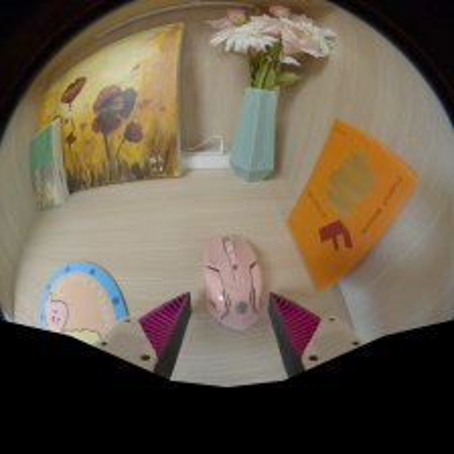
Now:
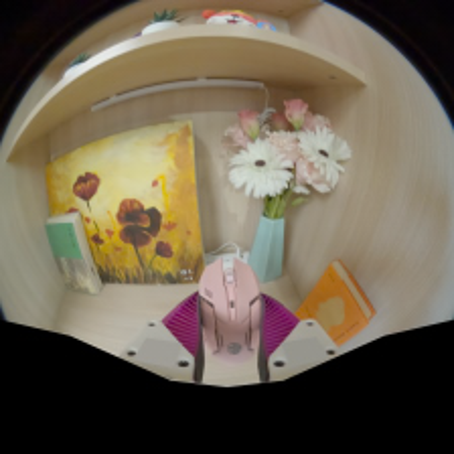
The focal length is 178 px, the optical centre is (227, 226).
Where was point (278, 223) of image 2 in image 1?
[267, 97]
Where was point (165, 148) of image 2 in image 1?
[152, 41]
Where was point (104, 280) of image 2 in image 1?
[71, 188]
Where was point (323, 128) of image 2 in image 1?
[308, 23]
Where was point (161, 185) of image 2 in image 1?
[142, 67]
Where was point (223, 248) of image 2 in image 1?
[205, 143]
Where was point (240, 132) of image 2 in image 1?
[226, 21]
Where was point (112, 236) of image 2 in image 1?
[85, 128]
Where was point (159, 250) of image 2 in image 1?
[128, 134]
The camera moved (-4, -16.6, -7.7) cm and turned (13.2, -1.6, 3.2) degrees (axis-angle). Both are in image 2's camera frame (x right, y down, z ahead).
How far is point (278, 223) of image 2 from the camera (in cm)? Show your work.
Same point in image 1: (267, 97)
Lens distortion: too large to triangulate
Depth: about 36.2 cm
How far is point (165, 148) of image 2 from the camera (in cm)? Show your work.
Same point in image 1: (152, 41)
Lens distortion: too large to triangulate
Depth: about 32.3 cm
